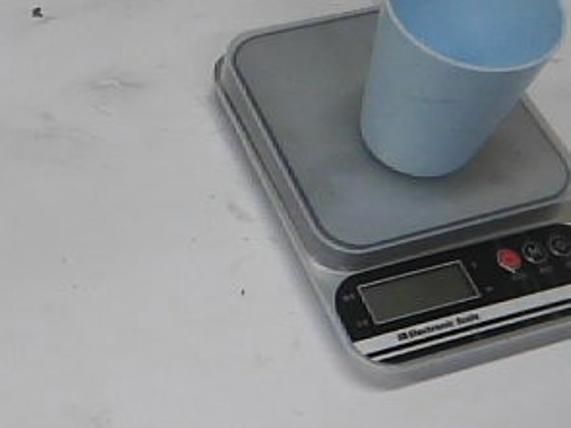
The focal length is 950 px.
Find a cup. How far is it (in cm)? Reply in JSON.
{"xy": [471, 24], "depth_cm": 43.4}
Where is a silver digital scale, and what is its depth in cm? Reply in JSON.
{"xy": [480, 264], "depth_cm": 44.7}
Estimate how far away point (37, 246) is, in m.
0.460
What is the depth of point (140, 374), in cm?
42.6
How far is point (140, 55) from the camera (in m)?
0.535
